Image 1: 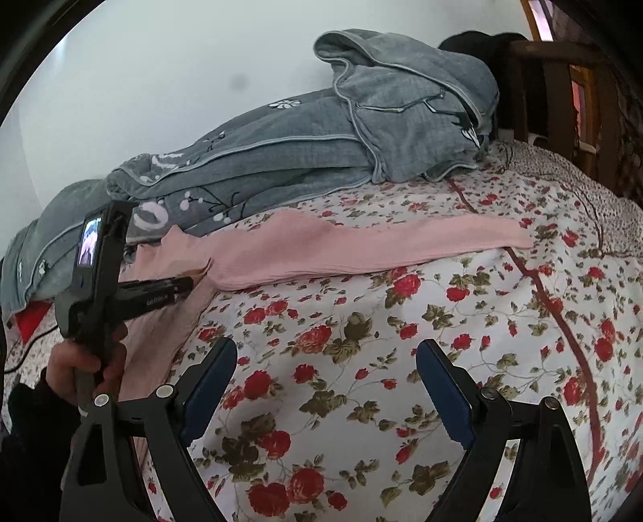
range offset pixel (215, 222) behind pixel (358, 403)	12.3 in
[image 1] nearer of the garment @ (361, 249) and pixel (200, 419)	Pixel (200, 419)
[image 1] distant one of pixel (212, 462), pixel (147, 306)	Pixel (147, 306)
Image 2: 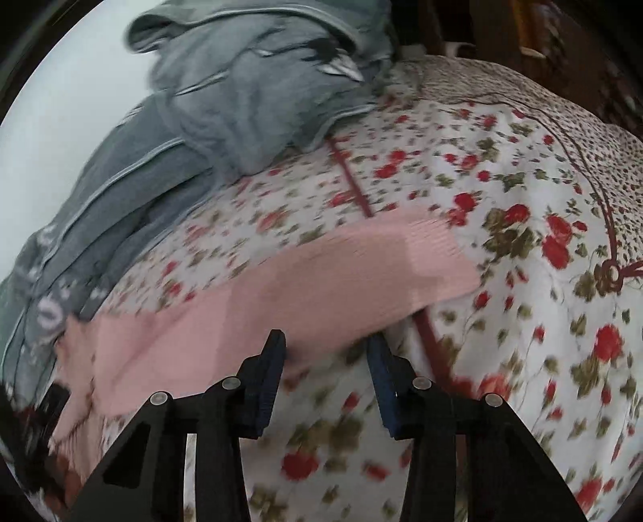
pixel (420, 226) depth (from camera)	5.5 in
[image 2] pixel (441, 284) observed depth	4.5 in
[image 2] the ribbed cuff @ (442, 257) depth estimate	4.8 in
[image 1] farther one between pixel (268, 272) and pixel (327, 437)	Pixel (268, 272)
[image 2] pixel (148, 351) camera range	6.2 in
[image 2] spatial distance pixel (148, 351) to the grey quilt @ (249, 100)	9.9 in
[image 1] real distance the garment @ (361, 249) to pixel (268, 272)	4.1 in
